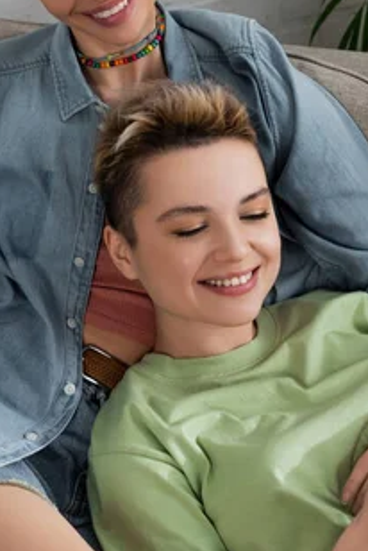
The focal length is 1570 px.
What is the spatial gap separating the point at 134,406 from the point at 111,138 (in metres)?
0.32

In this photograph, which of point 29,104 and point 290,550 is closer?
point 290,550

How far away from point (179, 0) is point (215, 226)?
124 cm

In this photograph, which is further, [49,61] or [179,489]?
[49,61]

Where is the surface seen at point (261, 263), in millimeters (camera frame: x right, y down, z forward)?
(89, -13, 1803)

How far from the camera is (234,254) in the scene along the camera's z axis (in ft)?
5.78

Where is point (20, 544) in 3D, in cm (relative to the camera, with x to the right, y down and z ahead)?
(-17, 29, 169)

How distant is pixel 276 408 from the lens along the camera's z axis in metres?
1.82

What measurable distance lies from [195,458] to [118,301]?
294mm

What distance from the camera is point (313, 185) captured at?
199 centimetres

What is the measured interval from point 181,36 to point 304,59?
8.7 inches

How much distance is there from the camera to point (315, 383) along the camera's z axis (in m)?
1.84

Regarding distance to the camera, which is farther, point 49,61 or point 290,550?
point 49,61

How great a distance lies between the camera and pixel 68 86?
2.02 metres

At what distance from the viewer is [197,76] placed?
2.06m

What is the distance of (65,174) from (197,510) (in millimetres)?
503

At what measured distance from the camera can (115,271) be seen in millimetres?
2001

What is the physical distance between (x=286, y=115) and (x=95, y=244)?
0.30 meters

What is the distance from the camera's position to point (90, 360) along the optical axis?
198cm

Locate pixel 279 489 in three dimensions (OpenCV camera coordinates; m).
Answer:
(0.10, 0.23, 1.72)

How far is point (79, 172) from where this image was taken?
2.01 m
